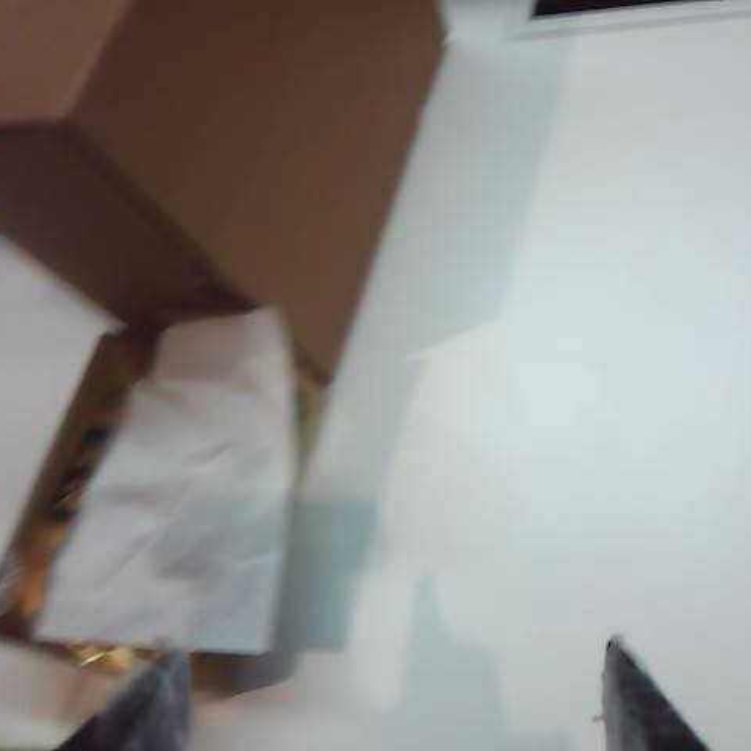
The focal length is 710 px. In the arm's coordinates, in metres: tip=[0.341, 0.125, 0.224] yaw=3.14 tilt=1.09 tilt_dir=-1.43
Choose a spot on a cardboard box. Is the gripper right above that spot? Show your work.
Cardboard box: at (194, 157)
Spot straight below the gripper: (580, 739)
Offset right in the image ~ -0.104 m
Offset up in the image ~ 0.170 m
Image right, in the arm's axes = (cos(yaw), sin(yaw)) = (cos(3.14), sin(3.14)) = (-1.000, 0.002)
Image up, in the arm's axes = (-sin(yaw), cos(yaw)) = (-0.002, -1.000)
Move = offset right * image right + offset up * image up = -0.104 * (-1.000, 0.002) + 0.170 * (-0.002, -1.000) = (0.104, -0.170) m
New position = tip + move = (0.341, 0.125) + (0.104, -0.170) = (0.445, -0.045) m
Length of the move = sqrt(0.104**2 + (-0.170)**2) = 0.199 m
Lined up (within 0.02 m)? 0.199 >= 0.02, so no
